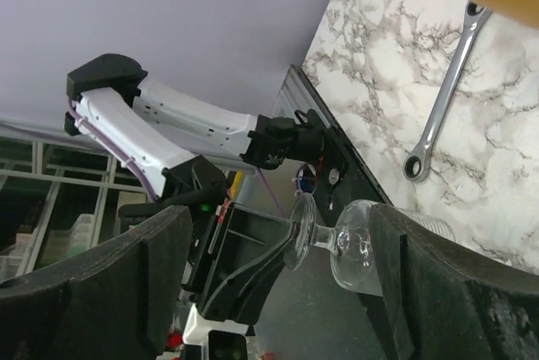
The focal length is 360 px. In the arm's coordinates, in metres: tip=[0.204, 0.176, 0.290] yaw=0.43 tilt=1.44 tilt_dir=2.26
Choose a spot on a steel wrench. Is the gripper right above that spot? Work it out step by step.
Steel wrench: at (417, 164)
Where the gripper would land: right of the picture
Offset right in the picture ≈ -0.170 m
Offset up in the picture ≈ 0.140 m
Picture right, in the arm's axes = (cos(yaw), sin(yaw)) = (cos(0.43), sin(0.43)) = (0.909, 0.417)
Picture up, in the arm's axes = (-sin(yaw), cos(yaw)) = (-0.417, 0.909)
Move = offset right × picture right + offset up × picture up = -0.170 × (0.909, 0.417) + 0.140 × (-0.417, 0.909) = (-0.213, 0.056) m
Goal = tip + move = (0.204, 0.176) + (-0.213, 0.056) = (-0.009, 0.232) m
Distance to move = √((-0.213)² + 0.056²) = 0.220 m
Lined up (within 0.02 m)? 0.220 ≥ 0.02, so no
